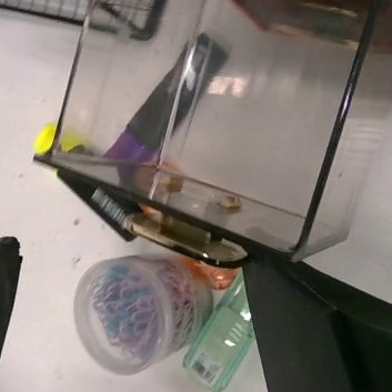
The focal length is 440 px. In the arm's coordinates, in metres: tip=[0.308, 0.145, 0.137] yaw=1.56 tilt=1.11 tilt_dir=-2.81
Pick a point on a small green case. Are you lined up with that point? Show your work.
Small green case: at (222, 335)
Going straight down, the gripper lands at: (251, 243)
Gap right in the image ≈ -0.014 m
Gap up in the image ≈ -0.048 m
Image right, in the arm's axes = (cos(yaw), sin(yaw)) = (cos(1.56), sin(1.56)) = (0.011, 1.000)
Image up, in the arm's axes = (-sin(yaw), cos(yaw)) = (-1.000, 0.011)
Move = gap right × image right + gap up × image up = -0.014 × (0.011, 1.000) + (-0.048) × (-1.000, 0.011) = (0.048, -0.015) m
Target = tip + move = (0.308, 0.145) + (0.048, -0.015) = (0.356, 0.130) m
Distance to move = √(0.048² + (-0.015)²) = 0.050 m
Lined up (within 0.02 m)? 0.050 ≥ 0.02, so no
